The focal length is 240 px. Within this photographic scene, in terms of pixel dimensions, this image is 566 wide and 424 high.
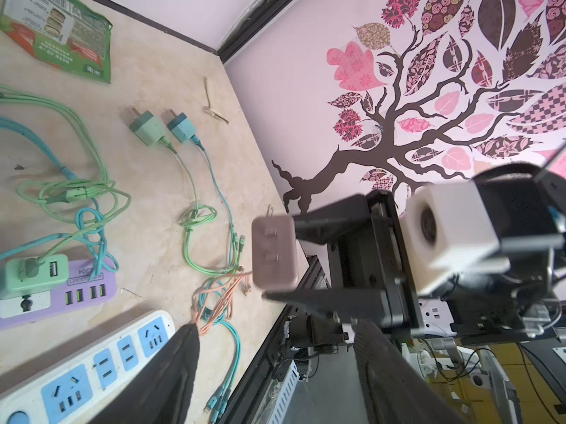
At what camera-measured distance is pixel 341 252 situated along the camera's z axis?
8.30 inches

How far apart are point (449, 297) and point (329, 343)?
0.34 metres

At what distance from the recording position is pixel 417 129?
0.65 metres

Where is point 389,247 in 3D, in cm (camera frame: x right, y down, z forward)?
(7.5, 2.3, 17.3)

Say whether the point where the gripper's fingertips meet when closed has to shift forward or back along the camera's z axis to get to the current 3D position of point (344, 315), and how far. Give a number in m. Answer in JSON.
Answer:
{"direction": "forward", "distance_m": 0.058}

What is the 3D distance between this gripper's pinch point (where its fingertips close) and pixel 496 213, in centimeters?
10.4

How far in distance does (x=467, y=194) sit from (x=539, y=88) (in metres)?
0.70

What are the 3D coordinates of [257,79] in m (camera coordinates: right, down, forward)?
(-0.088, -0.421, 0.781)

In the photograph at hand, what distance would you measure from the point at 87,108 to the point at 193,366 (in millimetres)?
421

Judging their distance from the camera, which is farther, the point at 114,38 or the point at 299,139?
the point at 299,139

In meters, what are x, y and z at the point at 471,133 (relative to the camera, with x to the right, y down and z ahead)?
(0.473, -0.187, 0.605)

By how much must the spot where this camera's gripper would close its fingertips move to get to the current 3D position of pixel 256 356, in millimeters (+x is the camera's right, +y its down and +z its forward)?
(-49, 223, 388)

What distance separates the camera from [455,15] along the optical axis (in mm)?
556

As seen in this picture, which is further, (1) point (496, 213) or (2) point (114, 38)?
(2) point (114, 38)

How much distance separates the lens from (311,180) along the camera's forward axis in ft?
2.63

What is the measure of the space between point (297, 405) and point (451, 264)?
1.853ft

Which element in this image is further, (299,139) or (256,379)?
(299,139)

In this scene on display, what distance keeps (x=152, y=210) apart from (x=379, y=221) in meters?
0.36

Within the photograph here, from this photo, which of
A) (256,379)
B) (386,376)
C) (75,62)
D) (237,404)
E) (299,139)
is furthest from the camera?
(299,139)

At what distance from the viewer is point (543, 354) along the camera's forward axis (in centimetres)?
64.4

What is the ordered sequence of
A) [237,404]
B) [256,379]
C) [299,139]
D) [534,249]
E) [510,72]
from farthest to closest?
[299,139]
[510,72]
[256,379]
[237,404]
[534,249]

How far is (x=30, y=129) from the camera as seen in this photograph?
271mm

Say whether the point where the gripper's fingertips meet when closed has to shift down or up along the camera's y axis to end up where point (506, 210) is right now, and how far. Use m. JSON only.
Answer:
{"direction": "up", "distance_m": 0.047}

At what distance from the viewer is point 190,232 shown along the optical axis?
0.42 metres

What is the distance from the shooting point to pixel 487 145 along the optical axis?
599mm

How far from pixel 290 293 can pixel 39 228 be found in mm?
308

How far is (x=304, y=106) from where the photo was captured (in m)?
0.75
